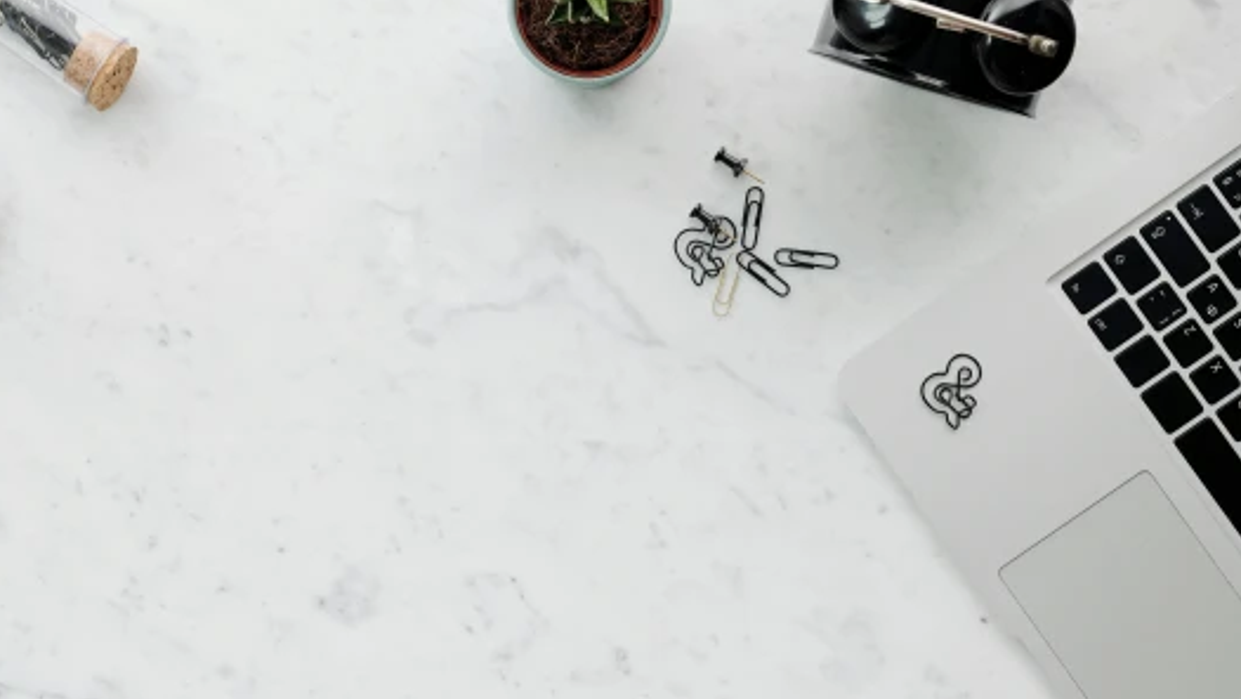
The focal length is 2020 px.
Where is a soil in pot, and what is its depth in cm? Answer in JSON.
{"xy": [586, 36], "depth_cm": 83.6}
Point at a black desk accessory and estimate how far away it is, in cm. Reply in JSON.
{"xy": [947, 20], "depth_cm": 78.5}
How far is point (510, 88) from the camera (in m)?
0.872
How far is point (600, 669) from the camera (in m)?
0.882
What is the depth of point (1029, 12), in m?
0.792
